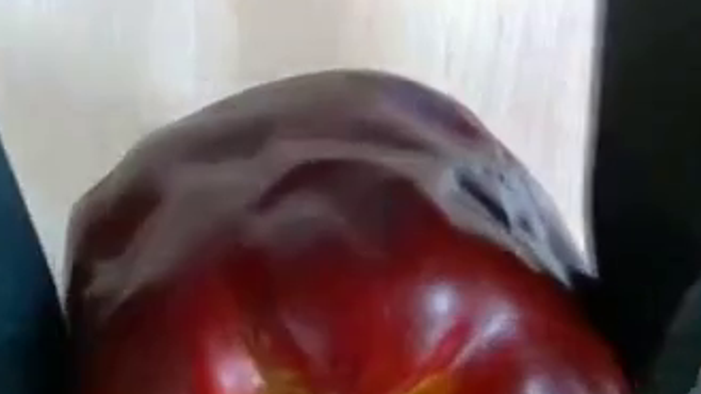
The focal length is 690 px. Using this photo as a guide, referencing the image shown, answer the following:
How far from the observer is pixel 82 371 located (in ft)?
0.228

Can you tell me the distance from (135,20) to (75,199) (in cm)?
4.1

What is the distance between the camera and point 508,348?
0.068 metres

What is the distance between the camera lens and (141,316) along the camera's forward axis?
0.066m

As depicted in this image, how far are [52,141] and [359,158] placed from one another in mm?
96

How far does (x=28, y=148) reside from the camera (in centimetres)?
14.4

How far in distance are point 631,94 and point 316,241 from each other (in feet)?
0.113

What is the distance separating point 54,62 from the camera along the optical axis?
0.147 m

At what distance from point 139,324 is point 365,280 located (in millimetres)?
23

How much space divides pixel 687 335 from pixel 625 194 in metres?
0.015

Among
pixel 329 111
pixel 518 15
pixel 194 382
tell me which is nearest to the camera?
pixel 194 382

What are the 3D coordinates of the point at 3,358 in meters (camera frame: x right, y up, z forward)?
(-0.032, -0.015, 0.061)

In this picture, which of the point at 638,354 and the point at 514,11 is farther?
the point at 514,11

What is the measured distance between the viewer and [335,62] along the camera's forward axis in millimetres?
154

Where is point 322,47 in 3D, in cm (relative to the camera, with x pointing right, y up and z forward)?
(-0.6, 3.2, 15.4)

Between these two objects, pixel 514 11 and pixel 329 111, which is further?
pixel 514 11

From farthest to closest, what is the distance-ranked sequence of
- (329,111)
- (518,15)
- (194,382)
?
1. (518,15)
2. (329,111)
3. (194,382)

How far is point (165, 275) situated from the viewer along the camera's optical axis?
0.068m

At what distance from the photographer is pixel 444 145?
0.081m

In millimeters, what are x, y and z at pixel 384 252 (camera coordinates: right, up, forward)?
(3, -5, 65)

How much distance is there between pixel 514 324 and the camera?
6.8cm

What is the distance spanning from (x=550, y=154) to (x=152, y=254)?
105mm
